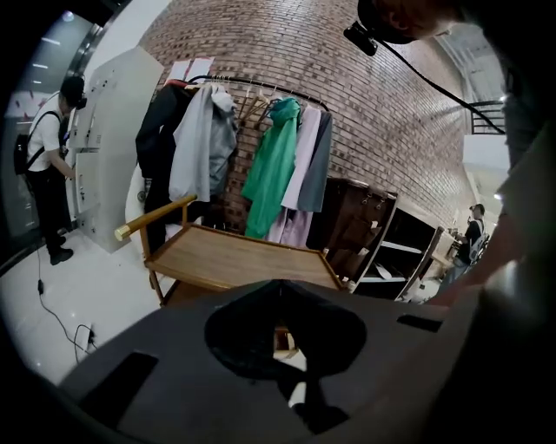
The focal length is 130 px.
From the camera's point of view, is the surface at (399, 222) more than 0.69m away? -> Yes.
The surface at (216, 249) — depth in m? -> 0.449
Please tell me the depth of the surface at (283, 115) as seen from the camera. Use m. -> 0.530
For this photo, is the surface at (331, 252) or the surface at (297, 275) closer to the camera? -> surface at (297, 275)
Estimate how far from the lens the surface at (244, 106) is. Use m. -> 0.808
Quick one: depth of the surface at (261, 150) in m? -> 0.841
